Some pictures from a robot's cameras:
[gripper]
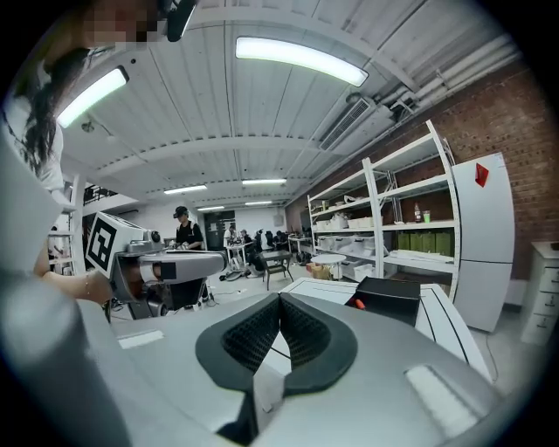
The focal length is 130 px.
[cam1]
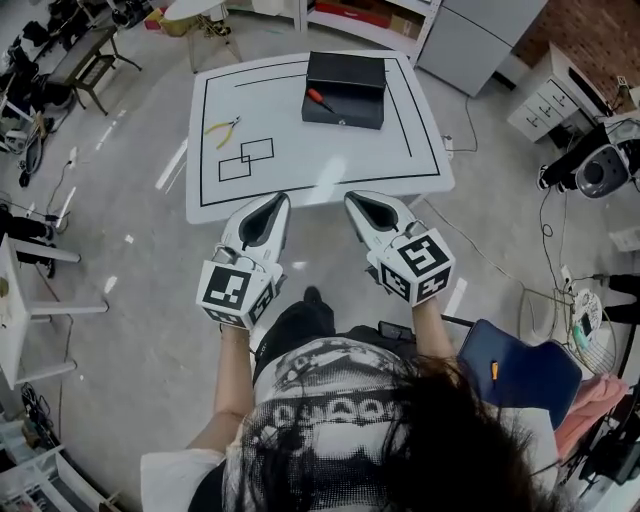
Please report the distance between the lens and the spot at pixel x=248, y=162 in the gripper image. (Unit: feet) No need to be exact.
10 feet

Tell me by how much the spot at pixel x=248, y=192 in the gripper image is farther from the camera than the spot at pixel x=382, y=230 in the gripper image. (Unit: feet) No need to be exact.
12 feet

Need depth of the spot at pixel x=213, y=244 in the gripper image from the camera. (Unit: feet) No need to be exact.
18 feet

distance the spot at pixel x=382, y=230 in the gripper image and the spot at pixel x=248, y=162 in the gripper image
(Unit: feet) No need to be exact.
11 feet

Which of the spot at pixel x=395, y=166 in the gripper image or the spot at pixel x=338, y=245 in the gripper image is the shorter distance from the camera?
The spot at pixel x=395, y=166 in the gripper image

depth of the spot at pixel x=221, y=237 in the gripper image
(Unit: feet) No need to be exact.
18 feet

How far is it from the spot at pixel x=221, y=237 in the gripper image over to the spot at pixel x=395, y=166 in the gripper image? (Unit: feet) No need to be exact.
19 feet

